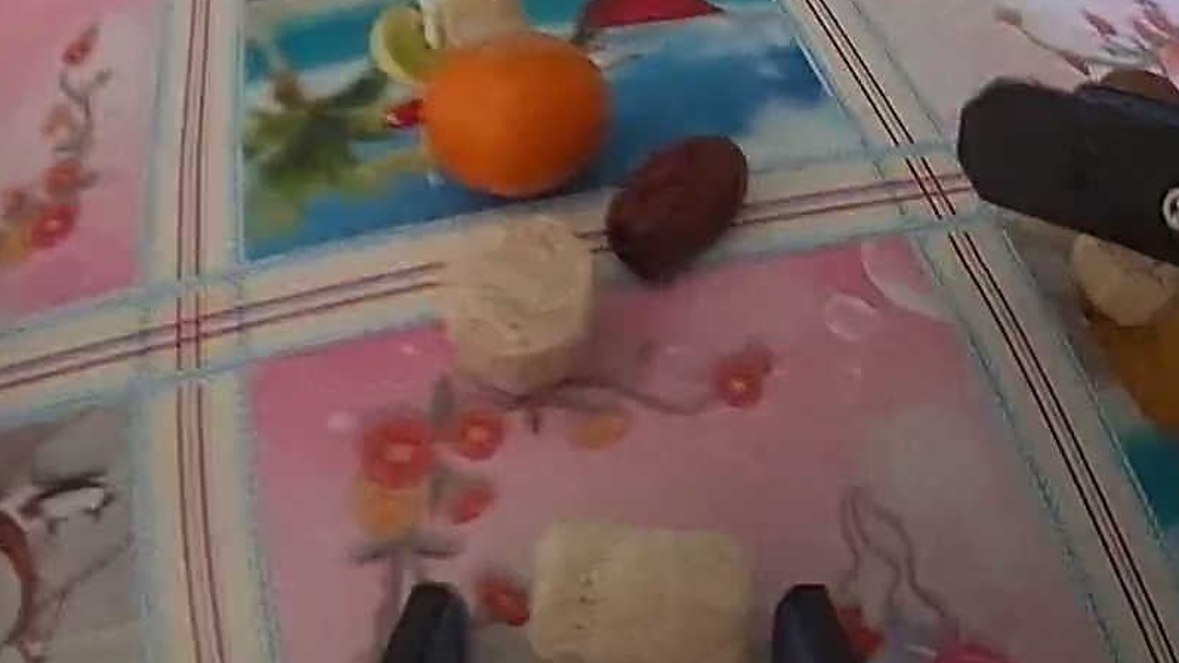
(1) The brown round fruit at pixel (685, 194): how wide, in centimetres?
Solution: It's about 1.8 centimetres across.
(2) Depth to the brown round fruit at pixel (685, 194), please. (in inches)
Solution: The brown round fruit at pixel (685, 194) sits about 5.8 inches away.
